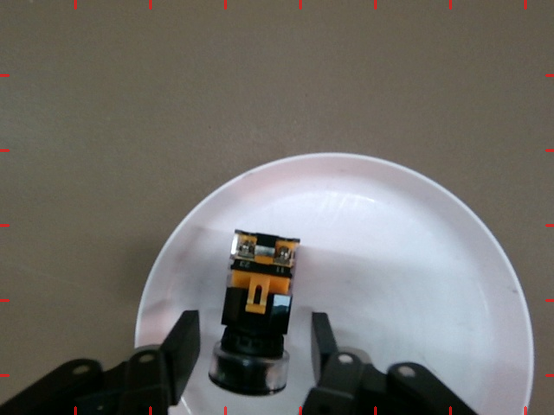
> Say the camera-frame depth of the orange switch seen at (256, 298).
It's about 13.9 cm away.
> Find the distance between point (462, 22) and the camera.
Its depth is about 17.8 cm.
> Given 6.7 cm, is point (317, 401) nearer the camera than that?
No.
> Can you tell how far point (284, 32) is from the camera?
18.1 cm or so.
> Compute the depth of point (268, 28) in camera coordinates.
Estimated at 18.2 cm.
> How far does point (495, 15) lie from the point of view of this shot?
Roughly 17.7 cm.
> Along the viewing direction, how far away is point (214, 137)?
Depth: 18.1 cm.
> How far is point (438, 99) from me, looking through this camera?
Around 17.7 cm.
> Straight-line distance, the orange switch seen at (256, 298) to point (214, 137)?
About 9.0 cm apart.
